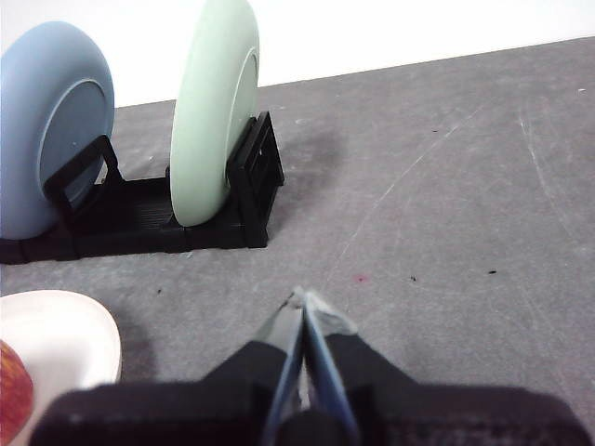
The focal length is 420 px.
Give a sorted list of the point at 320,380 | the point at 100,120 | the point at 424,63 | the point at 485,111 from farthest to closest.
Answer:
the point at 424,63, the point at 485,111, the point at 100,120, the point at 320,380

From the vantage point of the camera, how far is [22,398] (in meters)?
0.236

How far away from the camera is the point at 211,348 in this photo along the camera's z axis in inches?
10.89

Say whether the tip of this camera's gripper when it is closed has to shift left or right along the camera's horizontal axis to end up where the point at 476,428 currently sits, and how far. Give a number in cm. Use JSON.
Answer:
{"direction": "right", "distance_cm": 2.2}

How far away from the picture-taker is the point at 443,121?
506 millimetres

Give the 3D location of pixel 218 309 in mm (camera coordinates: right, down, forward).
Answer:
(-63, 64, 306)

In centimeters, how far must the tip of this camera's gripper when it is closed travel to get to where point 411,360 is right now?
13.8

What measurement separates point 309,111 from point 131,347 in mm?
428

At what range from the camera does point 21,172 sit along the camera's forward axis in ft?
1.050

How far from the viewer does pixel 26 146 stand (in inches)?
12.35

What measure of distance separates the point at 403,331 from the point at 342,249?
9.5cm

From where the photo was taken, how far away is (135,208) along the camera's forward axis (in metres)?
0.447

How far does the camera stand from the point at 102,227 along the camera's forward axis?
42.0 centimetres

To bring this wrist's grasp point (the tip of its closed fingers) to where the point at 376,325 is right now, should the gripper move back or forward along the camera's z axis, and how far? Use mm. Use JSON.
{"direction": "forward", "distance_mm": 135}

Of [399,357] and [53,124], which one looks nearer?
[399,357]

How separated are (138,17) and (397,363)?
0.712 meters

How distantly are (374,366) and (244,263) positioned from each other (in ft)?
0.880

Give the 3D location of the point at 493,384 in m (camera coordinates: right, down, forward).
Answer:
(0.100, 0.086, 0.224)

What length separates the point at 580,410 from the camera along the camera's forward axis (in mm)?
205

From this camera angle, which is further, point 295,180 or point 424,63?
point 424,63

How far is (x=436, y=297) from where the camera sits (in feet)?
0.916

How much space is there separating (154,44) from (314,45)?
0.912 ft

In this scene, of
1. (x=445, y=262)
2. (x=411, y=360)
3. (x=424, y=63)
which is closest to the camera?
(x=411, y=360)

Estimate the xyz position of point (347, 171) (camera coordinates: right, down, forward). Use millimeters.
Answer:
(45, -54, 444)

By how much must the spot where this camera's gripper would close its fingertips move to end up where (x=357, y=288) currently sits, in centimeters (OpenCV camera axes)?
(3.8, 2.2, 16.6)

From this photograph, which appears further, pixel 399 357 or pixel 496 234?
pixel 496 234

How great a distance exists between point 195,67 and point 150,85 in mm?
573
